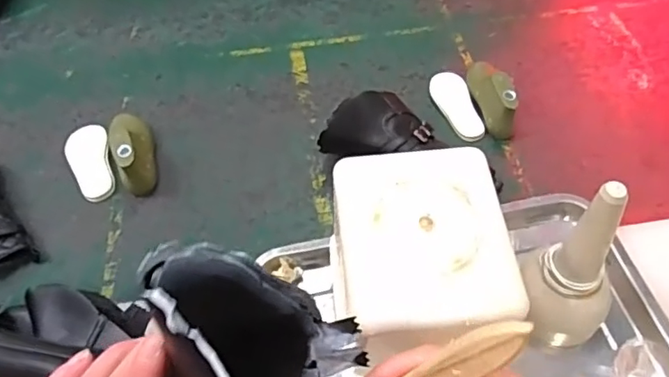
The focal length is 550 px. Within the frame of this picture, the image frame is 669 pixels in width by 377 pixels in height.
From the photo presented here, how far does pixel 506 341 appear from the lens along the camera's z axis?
0.230 metres

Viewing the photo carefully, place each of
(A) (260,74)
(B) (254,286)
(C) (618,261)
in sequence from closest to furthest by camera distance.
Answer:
(B) (254,286) → (C) (618,261) → (A) (260,74)

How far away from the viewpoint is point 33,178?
28.82 inches

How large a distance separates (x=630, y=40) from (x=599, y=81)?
126 millimetres

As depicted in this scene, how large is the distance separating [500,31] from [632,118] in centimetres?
24.1

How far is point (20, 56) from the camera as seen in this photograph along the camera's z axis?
0.894m

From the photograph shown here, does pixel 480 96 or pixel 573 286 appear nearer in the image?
pixel 573 286

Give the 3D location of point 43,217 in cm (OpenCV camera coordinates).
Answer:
(-36.4, 3.6, 70.1)

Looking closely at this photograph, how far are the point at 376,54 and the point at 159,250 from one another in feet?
2.279

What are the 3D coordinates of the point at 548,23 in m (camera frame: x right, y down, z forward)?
(0.348, -0.268, 0.867)

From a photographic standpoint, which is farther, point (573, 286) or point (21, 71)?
point (21, 71)

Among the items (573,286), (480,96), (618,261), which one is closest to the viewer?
(573,286)

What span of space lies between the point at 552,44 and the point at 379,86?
28.3 cm

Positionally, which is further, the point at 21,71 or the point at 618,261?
the point at 21,71

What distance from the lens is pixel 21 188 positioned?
0.722 meters

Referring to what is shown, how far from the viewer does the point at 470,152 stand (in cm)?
45.7

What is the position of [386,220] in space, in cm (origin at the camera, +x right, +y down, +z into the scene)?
(4.1, 2.4, 42.4)

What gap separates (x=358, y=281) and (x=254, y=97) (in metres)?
0.471

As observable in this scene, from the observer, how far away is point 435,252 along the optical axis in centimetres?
41.1

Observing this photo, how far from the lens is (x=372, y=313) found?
39.1 centimetres

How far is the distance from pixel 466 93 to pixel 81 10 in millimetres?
673

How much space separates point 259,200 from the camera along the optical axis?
705mm

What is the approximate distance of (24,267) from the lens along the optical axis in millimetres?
666
